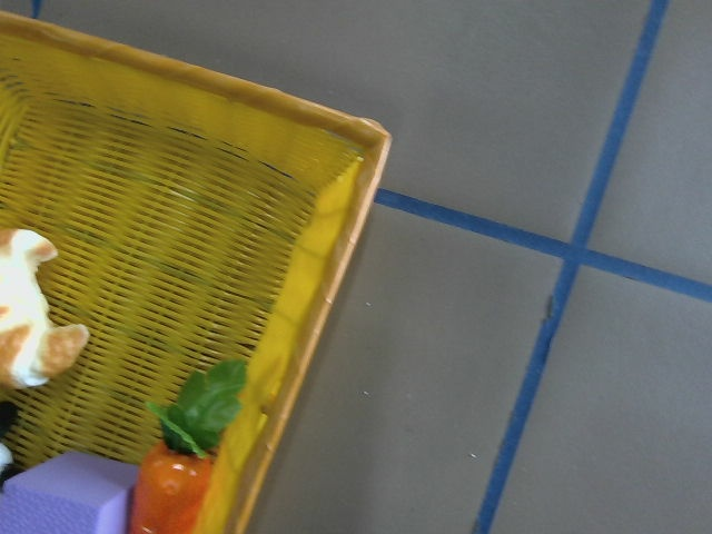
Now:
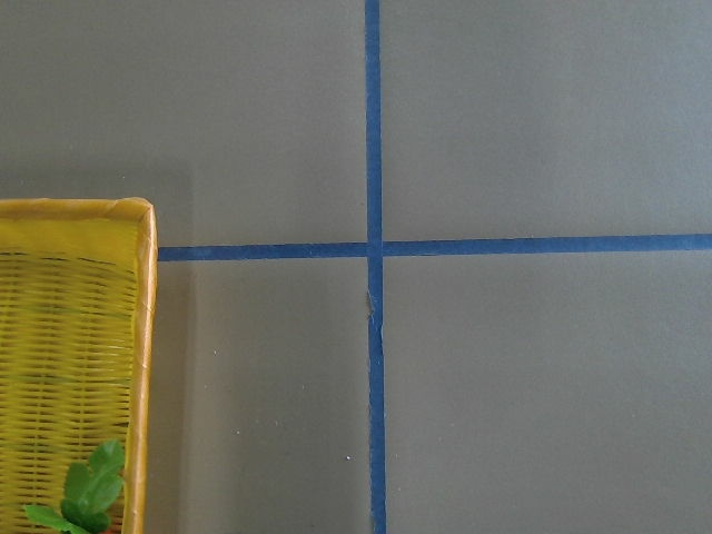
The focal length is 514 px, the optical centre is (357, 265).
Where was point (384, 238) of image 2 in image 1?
[588, 245]
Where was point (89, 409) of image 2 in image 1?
[219, 320]
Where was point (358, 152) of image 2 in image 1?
[591, 146]
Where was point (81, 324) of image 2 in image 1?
[240, 230]
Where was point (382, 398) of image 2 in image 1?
[528, 409]
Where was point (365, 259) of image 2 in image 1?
[560, 260]
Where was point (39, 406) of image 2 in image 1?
[167, 300]
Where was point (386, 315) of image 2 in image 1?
[562, 326]
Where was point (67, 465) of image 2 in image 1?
[179, 369]
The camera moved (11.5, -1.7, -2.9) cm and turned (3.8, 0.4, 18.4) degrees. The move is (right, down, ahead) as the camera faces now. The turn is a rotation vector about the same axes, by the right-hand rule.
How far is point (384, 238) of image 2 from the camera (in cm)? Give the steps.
Match in image 1: (588, 245)
Lens distortion: small
Without the rotation = (588, 245) rotated by (-3.8, -0.4, -18.4) degrees = (570, 208)
Parallax in x = 570 − 384 = 186 px
Pixels from centre = 570 − 357 = 213 px
Depth = (focal length × move right − pixels from centre × move ahead) / parallax = (514 × 11.5 − 213 × (-2.9)) / 186 = (5911 − (-617.7)) / 186 = 6528.7 / 186 = 35.1 cm
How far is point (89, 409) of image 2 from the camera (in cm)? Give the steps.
Match in image 1: (219, 320)
Lens distortion: small
Without the rotation = (219, 320) rotated by (-3.8, -0.4, -18.4) degrees = (244, 396)
Parallax in x = 244 − 89 = 155 px
Pixels from centre = 244 − 357 = -113 px
Depth = (focal length × move right − pixels from centre × move ahead) / parallax = (514 × 11.5 − (-113) × (-2.9)) / 155 = (5911 − 327.7) / 155 = 5583.3 / 155 = 36.0 cm
